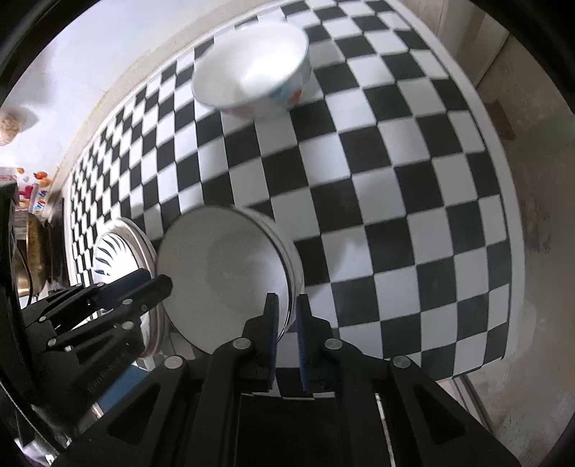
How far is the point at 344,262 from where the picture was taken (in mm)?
185

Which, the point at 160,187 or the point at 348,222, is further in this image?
the point at 160,187

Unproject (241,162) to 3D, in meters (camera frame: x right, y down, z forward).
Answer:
(-0.048, -0.082, 0.211)

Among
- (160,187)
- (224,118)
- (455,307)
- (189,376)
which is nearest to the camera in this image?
(189,376)

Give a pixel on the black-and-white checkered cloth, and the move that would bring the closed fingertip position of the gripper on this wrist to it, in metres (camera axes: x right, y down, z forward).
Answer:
[395, 198], offset (0.088, -0.074, 0.039)

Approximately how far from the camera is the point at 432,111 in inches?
5.83

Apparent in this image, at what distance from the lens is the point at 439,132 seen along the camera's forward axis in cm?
14.8

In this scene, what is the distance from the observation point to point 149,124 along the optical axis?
0.847 ft

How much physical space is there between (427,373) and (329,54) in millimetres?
348

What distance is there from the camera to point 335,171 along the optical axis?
183 millimetres

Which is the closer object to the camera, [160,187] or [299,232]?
[299,232]

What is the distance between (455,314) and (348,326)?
104 millimetres

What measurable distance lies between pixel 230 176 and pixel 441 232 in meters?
0.208

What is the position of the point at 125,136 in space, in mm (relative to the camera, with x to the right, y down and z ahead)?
(-292, -190, 281)

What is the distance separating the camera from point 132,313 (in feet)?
0.368

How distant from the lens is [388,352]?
174 millimetres

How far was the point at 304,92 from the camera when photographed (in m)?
0.186

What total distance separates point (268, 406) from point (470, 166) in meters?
0.336
